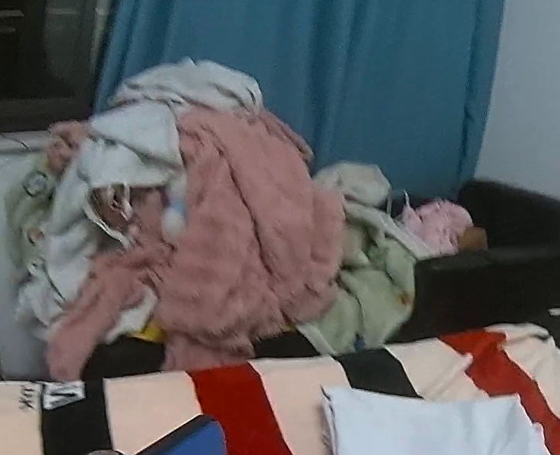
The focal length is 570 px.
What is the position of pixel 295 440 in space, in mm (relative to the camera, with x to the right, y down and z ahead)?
(12, 262, 671)

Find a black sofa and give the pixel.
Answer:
(518, 243)

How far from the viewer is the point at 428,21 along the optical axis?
1940mm

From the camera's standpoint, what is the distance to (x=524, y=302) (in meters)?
1.49

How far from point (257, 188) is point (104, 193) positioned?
354mm

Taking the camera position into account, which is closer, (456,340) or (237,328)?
(456,340)

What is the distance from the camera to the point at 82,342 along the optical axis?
1.22m

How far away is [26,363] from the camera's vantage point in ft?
5.15

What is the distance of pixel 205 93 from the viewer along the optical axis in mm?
1411

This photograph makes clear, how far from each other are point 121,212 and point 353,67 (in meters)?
1.00

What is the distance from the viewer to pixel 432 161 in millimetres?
2138

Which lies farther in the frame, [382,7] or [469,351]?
[382,7]

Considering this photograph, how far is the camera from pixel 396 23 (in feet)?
6.23

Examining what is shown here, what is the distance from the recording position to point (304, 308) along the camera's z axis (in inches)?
54.27

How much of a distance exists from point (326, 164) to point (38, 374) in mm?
1168

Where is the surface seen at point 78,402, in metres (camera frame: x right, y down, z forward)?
(-0.275, 0.219, 0.691)

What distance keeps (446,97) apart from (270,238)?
3.723 ft

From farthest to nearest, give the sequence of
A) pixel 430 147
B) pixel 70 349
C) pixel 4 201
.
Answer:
pixel 430 147
pixel 4 201
pixel 70 349
